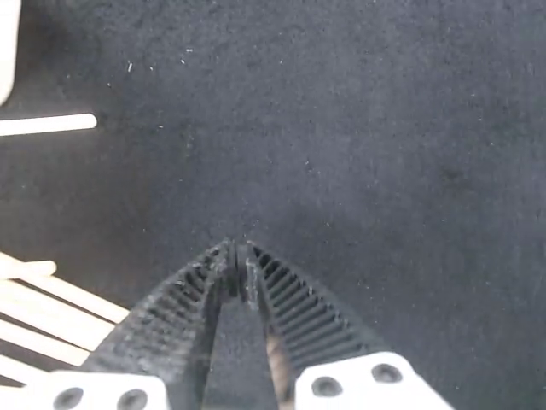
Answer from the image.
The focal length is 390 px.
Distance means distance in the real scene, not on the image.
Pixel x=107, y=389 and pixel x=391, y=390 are 2.1 inches apart.
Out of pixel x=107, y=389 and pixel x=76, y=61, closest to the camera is pixel x=107, y=389.
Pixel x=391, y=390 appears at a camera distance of 2.9 inches.
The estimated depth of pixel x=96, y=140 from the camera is 6.3 inches.
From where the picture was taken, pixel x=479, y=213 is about 6.5 inches away.
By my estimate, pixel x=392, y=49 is 6.7 inches from the camera.
